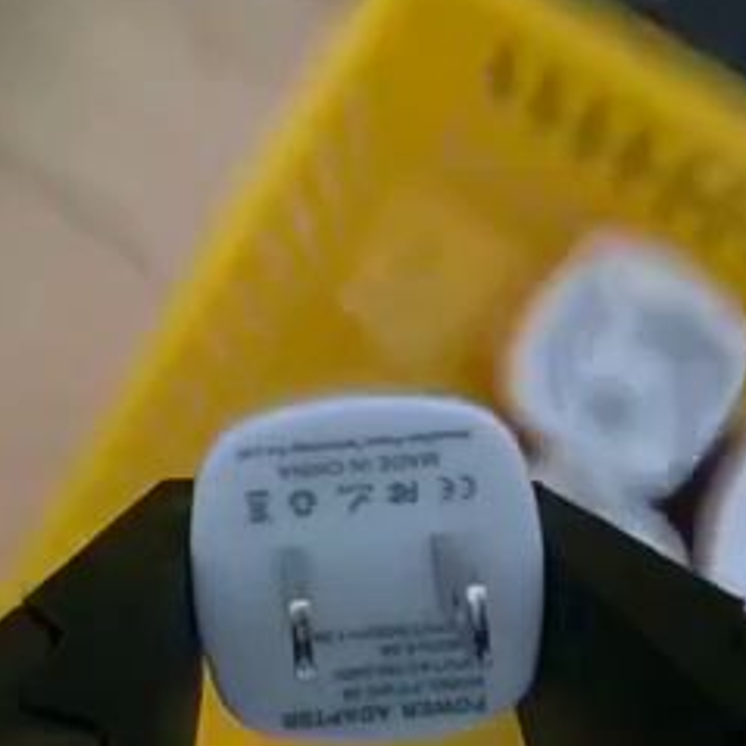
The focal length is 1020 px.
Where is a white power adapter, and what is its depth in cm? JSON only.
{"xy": [363, 532], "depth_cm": 8.2}
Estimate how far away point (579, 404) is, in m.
0.142
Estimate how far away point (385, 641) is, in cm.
8.3
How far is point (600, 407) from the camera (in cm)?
14.2
